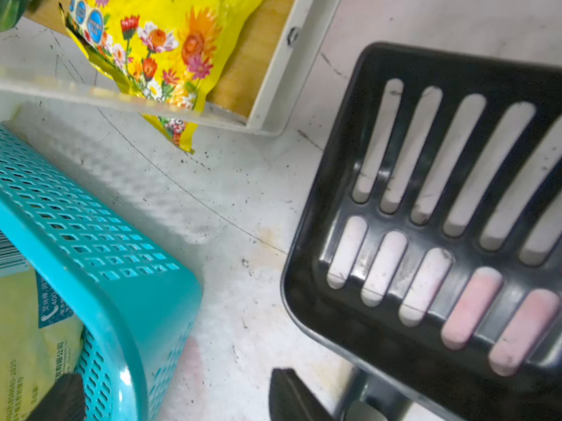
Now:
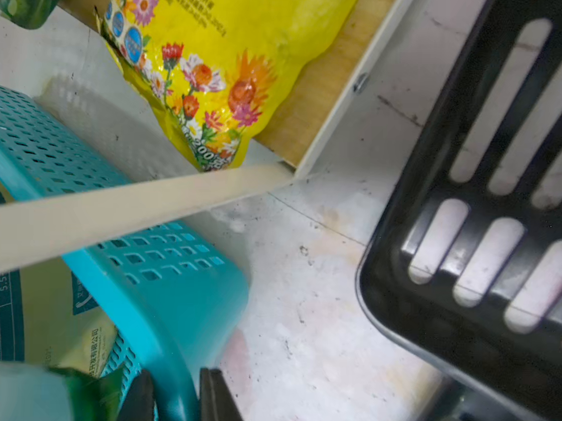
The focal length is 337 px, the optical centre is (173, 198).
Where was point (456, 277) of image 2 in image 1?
[363, 281]
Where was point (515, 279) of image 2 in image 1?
[404, 281]
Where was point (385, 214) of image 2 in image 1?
[302, 226]
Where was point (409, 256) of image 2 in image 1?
[327, 264]
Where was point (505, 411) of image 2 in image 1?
[394, 390]
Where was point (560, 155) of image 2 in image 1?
[426, 181]
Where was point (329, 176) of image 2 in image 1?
[263, 197]
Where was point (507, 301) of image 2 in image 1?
[400, 300]
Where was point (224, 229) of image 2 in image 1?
[178, 243]
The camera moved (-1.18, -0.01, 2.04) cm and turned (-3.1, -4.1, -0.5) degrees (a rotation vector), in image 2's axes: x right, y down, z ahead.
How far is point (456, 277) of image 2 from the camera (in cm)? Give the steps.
In image 1: (363, 281)
Lens distortion: small
With the camera's turn undone = (363, 281) rotated by (3.1, 4.1, 0.5) degrees = (393, 267)
Parallax in x = 393 − 456 = -63 px
Pixels from centre = 393 − 173 = 220 px
Depth = (focal length × move right − pixels from centre × move ahead) ÷ parallax = (337 × (-1.18) − 220 × 2.04) ÷ (-63) = (-397.66 − 448.8) ÷ (-63) = -846.46 ÷ (-63) = 13.4 cm
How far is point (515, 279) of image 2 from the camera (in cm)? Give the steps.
In image 1: (404, 281)
Lens distortion: small
With the camera's turn undone = (404, 281) rotated by (3.1, 4.1, 0.5) degrees = (437, 268)
Parallax in x = 437 − 515 = -78 px
Pixels from centre = 437 − 173 = 264 px
Depth = (focal length × move right − pixels from centre × move ahead) ÷ parallax = (337 × (-1.18) − 264 × 2.04) ÷ (-78) = (-397.66 − 538.56) ÷ (-78) = -936.22 ÷ (-78) = 12.0 cm
